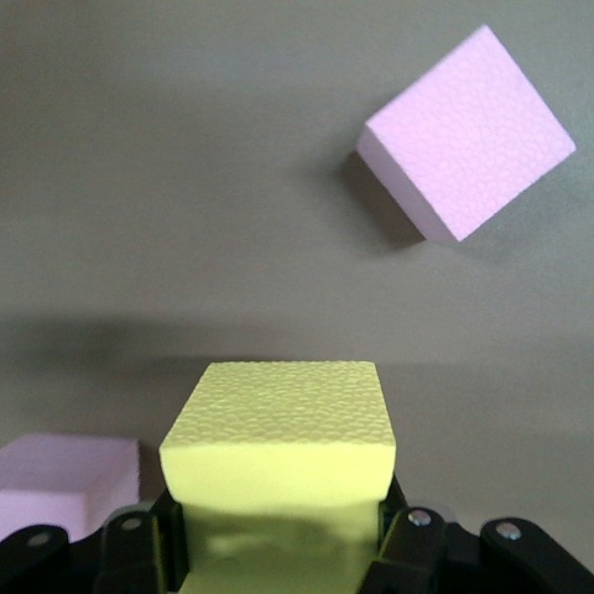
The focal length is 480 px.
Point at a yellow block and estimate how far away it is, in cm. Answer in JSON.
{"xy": [276, 452], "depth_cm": 11.8}
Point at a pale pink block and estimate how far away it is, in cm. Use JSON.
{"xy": [67, 482], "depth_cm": 21.9}
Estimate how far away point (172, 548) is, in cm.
12.4
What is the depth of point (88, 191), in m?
0.250
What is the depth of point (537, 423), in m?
0.262
